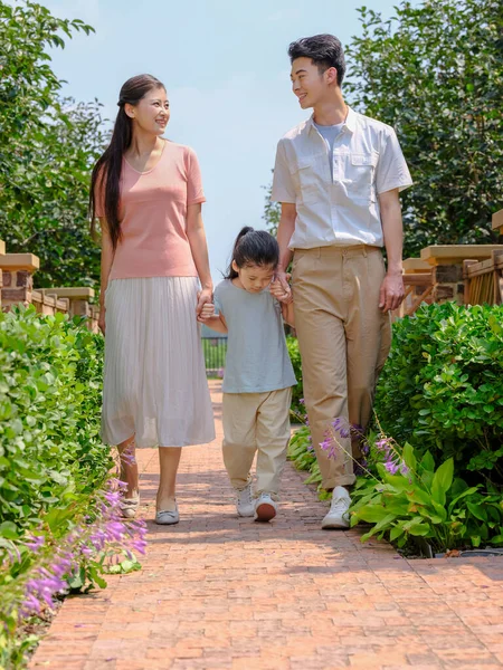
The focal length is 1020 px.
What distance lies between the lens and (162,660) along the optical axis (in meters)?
2.69

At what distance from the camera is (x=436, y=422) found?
168 inches

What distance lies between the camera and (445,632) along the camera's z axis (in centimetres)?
292

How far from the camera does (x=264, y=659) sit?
270 cm

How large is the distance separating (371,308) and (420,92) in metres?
9.74

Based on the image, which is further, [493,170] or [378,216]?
[493,170]

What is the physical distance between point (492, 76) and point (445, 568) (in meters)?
10.2

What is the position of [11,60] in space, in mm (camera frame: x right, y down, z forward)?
(-2088, -2390, 8852)

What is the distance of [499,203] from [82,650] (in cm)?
1143

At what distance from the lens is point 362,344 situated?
16.2 feet

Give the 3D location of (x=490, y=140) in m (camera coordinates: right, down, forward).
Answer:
(3.12, -2.55, 13.27)

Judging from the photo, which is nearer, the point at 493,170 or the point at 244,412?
the point at 244,412

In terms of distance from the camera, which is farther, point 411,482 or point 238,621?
point 411,482

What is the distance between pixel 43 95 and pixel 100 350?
3737 millimetres

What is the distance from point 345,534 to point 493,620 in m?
1.54

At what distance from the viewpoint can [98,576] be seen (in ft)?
11.7

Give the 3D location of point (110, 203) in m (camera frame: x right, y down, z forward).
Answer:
(-0.68, -0.64, 4.92)

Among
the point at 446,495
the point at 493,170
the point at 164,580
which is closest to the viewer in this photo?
the point at 164,580

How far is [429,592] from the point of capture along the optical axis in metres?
3.39

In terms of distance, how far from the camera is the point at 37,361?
3676 millimetres

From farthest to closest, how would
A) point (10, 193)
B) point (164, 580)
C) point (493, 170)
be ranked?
point (493, 170)
point (10, 193)
point (164, 580)

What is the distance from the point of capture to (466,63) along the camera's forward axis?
1370cm

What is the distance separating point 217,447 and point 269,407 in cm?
537
